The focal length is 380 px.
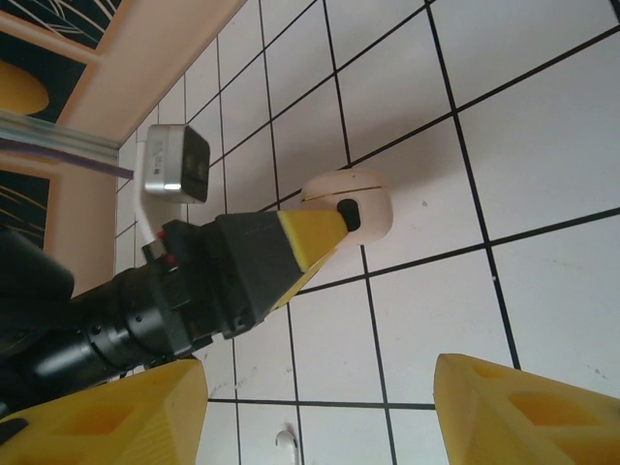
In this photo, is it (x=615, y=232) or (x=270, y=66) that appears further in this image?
(x=270, y=66)

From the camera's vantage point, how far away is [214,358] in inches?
18.21

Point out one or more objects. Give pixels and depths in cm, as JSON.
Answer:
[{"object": "case", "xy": [362, 205], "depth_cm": 21.6}]

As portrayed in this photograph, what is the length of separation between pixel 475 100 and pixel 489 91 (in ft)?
0.035

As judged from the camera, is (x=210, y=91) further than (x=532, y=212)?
Yes

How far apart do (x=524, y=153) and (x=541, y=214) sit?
4.1 cm

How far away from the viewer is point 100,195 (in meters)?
0.844

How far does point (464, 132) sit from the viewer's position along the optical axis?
0.269m

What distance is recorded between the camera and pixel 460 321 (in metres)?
0.256

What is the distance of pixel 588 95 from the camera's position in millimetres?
219

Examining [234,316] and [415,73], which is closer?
[234,316]

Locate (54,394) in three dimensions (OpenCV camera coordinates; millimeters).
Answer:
(-146, 90, 216)

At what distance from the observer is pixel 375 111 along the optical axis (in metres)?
0.330

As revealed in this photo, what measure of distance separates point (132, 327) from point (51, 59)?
642 millimetres

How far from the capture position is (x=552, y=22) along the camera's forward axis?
0.237 meters

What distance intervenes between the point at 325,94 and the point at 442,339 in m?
0.252

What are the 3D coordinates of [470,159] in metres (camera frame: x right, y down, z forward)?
(0.111, -0.053, 0.264)

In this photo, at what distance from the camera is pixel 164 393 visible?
2.85 inches
